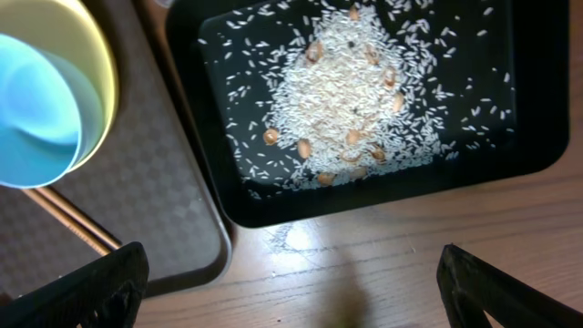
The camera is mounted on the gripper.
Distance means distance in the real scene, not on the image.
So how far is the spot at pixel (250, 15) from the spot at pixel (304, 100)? Around 8.2 centimeters.
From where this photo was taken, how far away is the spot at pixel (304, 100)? Around 25.2 centimeters.
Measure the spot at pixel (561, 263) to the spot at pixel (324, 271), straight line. Around 23.3 centimeters.
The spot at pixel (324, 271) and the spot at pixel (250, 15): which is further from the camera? The spot at pixel (324, 271).
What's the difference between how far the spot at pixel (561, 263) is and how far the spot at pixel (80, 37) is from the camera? Around 4.1 centimeters.
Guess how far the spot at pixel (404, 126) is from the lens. Around 25.7 centimeters.
